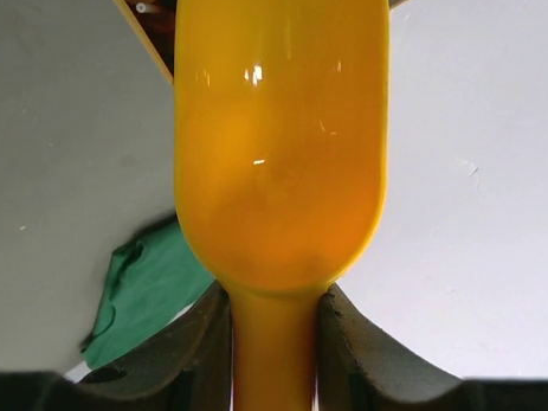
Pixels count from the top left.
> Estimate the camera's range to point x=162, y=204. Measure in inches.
16.1in.
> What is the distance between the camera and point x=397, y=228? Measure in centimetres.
57.2cm.
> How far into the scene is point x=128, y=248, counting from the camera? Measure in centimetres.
41.2cm.
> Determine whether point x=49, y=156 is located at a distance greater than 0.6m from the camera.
No.
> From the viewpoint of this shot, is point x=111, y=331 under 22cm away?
No.
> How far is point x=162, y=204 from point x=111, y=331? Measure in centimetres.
19.4cm.
